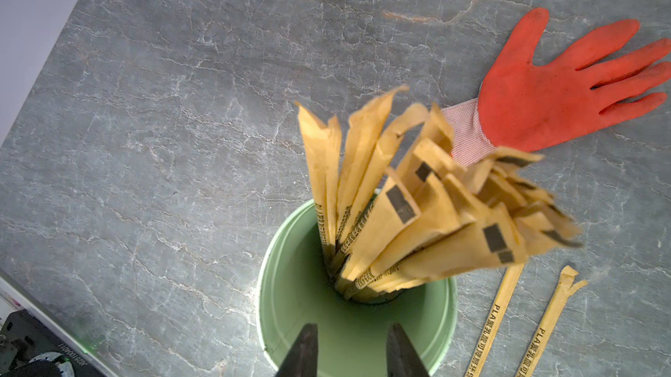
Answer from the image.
> If the mint-green cup at pixel (281, 288) and the glove at pixel (539, 106) traded places in a tray, with the mint-green cup at pixel (281, 288) moving to where the glove at pixel (539, 106) is, which way in the image would the mint-green cup at pixel (281, 288) move, right or left?
right
> If the photo were a map with north at the top, would the mint-green cup at pixel (281, 288) be north of the glove at pixel (539, 106)?
no
> If a zoomed-in crop is centered on the mint-green cup at pixel (281, 288) and I want it on the glove at pixel (539, 106) instead, which way do I slide the crop, left or right?
right
> A helper must lay a rope straight from the camera to one object. Which requires the longest rope, the mint-green cup at pixel (281, 288) or the glove at pixel (539, 106)?
the glove
> If you swept your eyes up from the bottom edge of the picture, which of the mint-green cup at pixel (281, 288) or the glove at pixel (539, 106) would you come to first?
the mint-green cup
